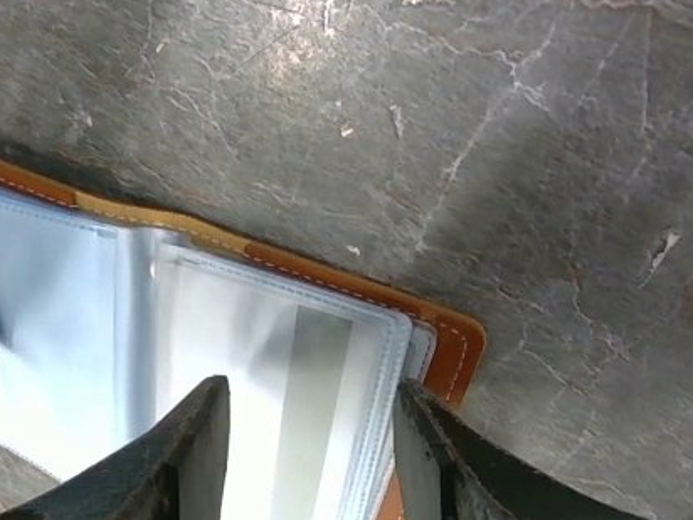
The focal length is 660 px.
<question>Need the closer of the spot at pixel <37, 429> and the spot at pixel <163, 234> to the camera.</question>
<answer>the spot at pixel <163, 234></answer>
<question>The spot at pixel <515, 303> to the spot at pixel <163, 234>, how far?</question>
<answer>8.2 cm</answer>
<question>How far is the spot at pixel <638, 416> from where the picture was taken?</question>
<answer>14.2 cm</answer>
